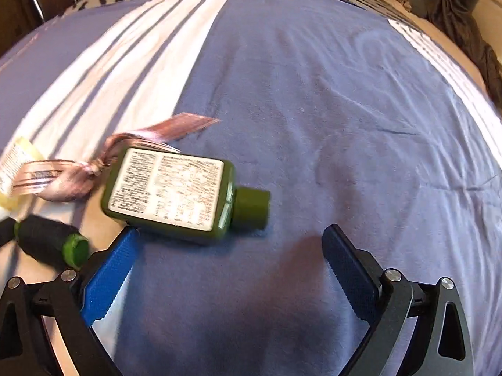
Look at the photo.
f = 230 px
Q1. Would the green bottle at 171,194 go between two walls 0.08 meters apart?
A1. yep

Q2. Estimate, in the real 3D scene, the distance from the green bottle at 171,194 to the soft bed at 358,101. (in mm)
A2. approximately 179 millimeters

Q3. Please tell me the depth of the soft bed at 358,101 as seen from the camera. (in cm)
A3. approximately 17.7 centimeters

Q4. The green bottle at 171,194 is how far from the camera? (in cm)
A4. approximately 10.0 centimeters

